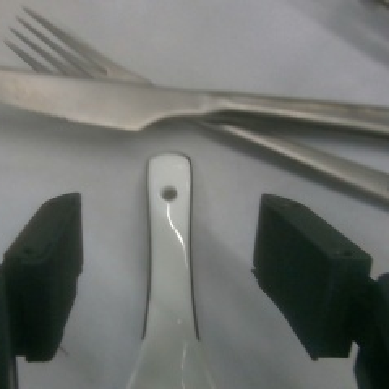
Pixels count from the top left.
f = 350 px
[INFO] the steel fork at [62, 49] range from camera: 6 in
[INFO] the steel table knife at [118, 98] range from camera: 5 in
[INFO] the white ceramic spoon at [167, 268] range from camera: 5 in
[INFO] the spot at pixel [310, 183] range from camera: 6 in
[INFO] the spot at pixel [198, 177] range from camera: 6 in
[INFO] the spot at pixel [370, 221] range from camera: 6 in
